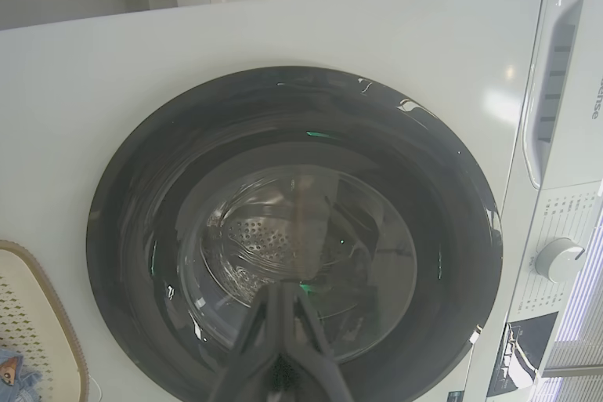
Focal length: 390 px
What gripper opening do I need for the white dial at pixel 558,258? Reply in plain English. About 4.9 cm across.
Camera distance of the white dial at pixel 558,258? Reply in plain English. Close to 43.3 cm.
